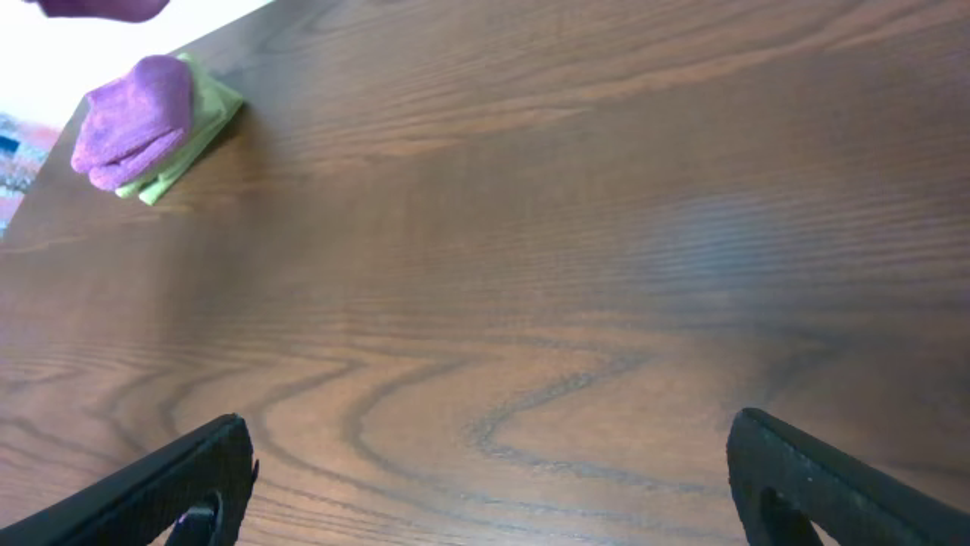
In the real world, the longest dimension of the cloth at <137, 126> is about 0.155 m.
